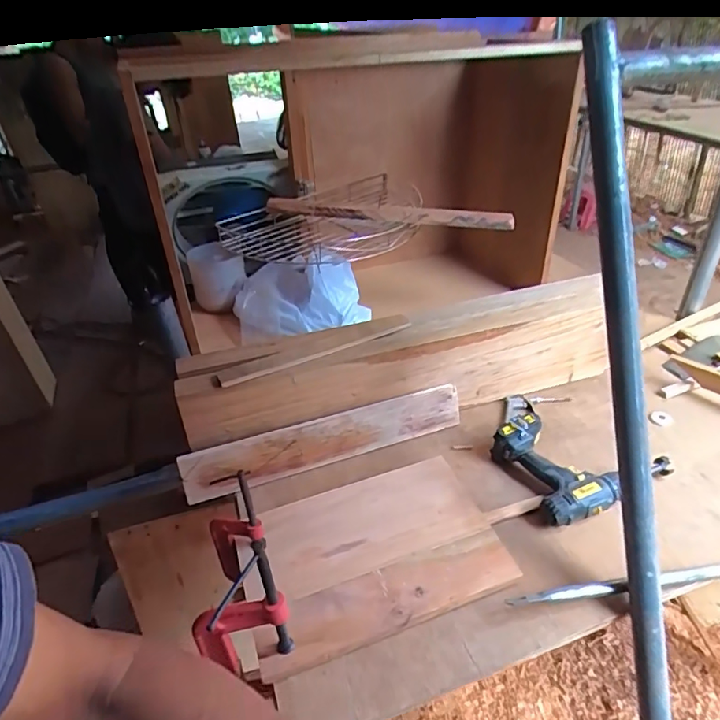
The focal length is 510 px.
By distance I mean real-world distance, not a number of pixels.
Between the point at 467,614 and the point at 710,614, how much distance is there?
120.8 cm

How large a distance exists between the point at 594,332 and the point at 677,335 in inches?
12.56

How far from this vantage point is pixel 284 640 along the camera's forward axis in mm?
685

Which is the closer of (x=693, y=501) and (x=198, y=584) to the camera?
(x=693, y=501)

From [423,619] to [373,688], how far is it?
10.9 centimetres

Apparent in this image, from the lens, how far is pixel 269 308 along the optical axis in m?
1.293

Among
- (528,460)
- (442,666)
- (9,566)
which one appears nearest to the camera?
(9,566)

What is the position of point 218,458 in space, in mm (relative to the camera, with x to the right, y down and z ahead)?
(-252, 176, 900)

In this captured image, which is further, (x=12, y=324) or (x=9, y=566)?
(x=12, y=324)

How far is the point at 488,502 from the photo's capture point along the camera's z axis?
2.895ft

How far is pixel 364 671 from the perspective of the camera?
674mm

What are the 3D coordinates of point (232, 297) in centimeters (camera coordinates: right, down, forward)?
(-36.2, -17.8, 143.9)

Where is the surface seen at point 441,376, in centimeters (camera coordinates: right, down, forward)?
(16.2, 3.4, 100.4)

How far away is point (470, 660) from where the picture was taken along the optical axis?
68.1cm

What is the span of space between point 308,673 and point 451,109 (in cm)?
126.6

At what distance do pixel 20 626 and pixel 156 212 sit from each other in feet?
3.359

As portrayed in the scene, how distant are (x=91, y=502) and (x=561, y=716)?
116.0 centimetres

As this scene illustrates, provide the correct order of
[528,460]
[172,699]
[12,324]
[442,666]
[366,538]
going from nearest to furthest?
[172,699] < [442,666] < [366,538] < [528,460] < [12,324]

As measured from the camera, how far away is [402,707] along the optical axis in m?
0.651

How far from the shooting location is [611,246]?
2.123ft

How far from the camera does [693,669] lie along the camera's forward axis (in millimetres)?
1251

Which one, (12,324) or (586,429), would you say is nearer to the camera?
(586,429)

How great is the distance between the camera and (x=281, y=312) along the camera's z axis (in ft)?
4.182
